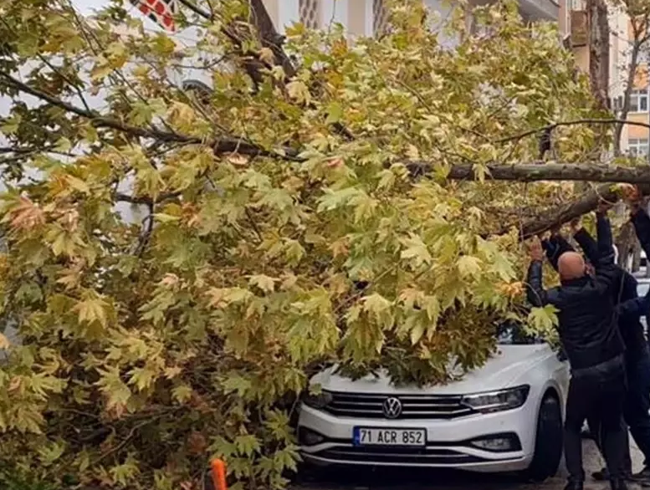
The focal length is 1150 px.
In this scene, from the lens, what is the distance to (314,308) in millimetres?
4182

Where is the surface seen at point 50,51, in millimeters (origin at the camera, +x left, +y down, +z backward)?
(1655, -1167, -6975)

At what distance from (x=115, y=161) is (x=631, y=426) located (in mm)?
5307

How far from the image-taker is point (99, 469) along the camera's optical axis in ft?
28.0

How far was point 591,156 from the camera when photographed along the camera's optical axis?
337 inches

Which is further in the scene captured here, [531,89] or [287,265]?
[531,89]

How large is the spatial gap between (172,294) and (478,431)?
11.7ft

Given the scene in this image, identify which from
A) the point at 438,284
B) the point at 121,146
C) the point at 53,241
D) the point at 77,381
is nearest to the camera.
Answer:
the point at 438,284

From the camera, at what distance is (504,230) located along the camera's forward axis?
6.83m

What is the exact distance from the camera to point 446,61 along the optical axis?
9.09m

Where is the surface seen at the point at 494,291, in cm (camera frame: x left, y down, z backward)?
(-60, 16, -408)

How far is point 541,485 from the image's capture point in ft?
29.7

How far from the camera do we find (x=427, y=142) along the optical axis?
5.81 m

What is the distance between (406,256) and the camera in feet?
13.3

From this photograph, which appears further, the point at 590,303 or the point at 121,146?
the point at 590,303

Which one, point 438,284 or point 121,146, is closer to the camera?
point 438,284

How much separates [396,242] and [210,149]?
1536mm

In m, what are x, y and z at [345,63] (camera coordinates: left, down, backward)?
(-0.13, -1.14, -7.24)

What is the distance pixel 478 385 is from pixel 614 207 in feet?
5.67

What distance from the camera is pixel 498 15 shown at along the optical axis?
10610 millimetres

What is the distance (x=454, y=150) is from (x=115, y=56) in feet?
6.80

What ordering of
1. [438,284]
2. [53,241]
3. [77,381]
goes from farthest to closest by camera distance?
[77,381] > [53,241] > [438,284]

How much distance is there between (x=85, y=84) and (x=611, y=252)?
415 cm
